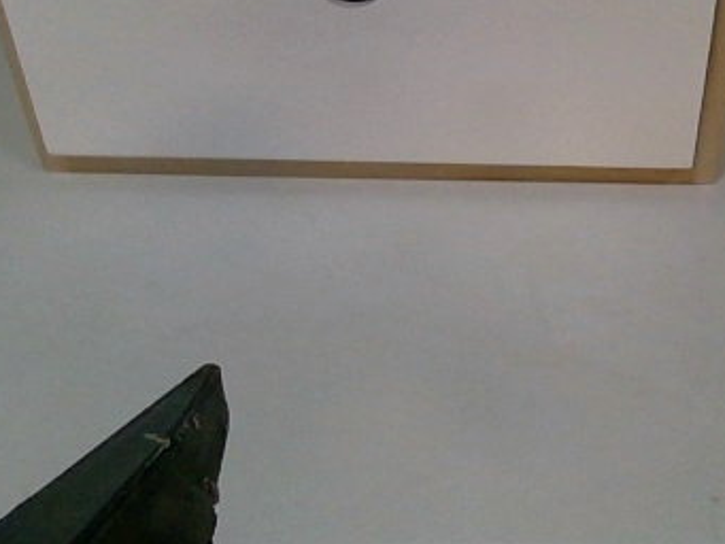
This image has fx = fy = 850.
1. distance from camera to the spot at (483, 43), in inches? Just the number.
14.8
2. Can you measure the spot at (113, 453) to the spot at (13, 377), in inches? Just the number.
10.9
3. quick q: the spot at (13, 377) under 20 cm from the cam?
no
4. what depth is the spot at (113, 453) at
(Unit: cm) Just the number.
8.7
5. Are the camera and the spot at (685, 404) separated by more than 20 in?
no
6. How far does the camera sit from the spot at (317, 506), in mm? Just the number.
277
